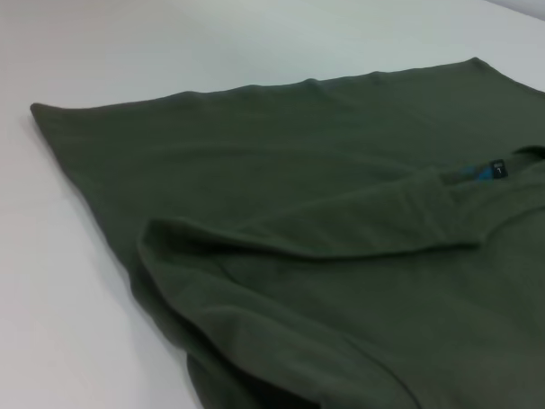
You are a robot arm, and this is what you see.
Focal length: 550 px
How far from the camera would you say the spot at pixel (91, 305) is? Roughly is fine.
By my estimate, the spot at pixel (91, 305) is 0.28 m from the camera.
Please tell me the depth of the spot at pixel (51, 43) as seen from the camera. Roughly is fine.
The spot at pixel (51, 43) lies at roughly 0.59 m from the camera.
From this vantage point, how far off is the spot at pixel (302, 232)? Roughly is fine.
Seen from the camera, the spot at pixel (302, 232) lies at a depth of 0.35 m.
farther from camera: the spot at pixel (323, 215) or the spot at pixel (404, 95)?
Ranking the spot at pixel (323, 215) and the spot at pixel (404, 95) by depth, the farther comes out as the spot at pixel (404, 95).
